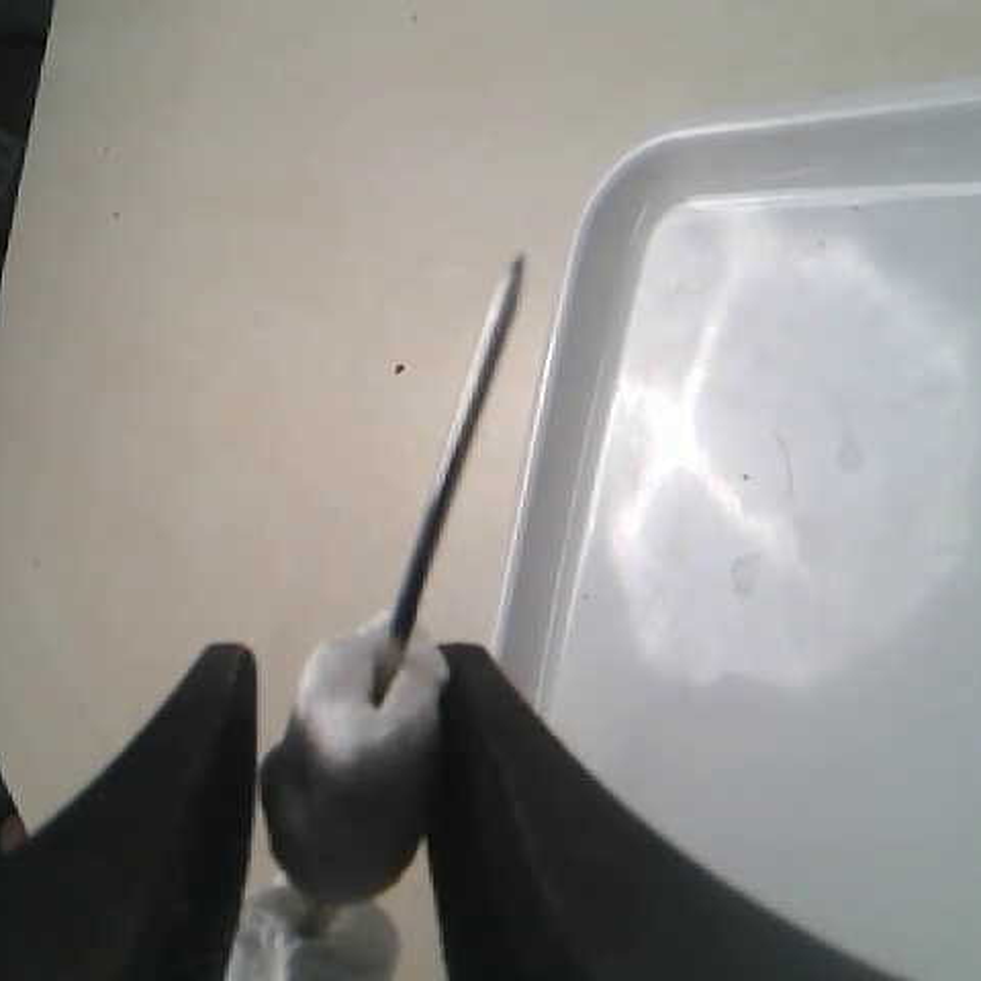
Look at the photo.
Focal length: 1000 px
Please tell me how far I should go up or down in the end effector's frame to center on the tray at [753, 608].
Down by 3.7 cm
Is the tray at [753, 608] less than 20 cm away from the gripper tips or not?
Yes
